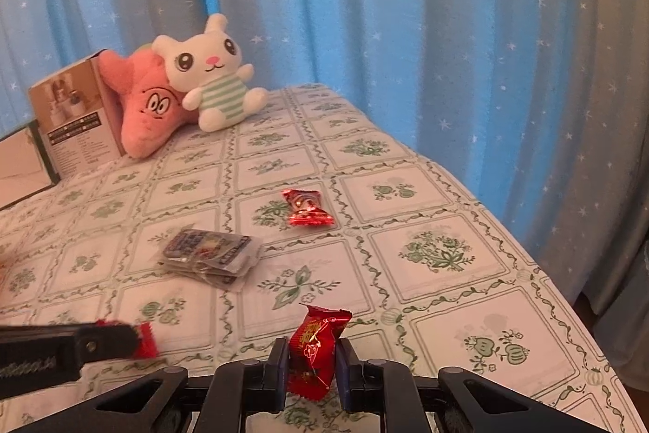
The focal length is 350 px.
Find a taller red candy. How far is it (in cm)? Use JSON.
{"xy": [317, 342], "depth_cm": 13.6}
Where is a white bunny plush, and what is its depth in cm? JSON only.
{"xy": [214, 76], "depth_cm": 43.7}
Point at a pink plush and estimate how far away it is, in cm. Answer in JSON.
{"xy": [145, 109], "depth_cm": 45.5}
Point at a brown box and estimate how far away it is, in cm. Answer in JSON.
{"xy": [75, 114], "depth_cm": 42.9}
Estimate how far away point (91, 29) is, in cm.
55.7
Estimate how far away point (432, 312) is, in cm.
20.2
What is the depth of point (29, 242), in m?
0.34
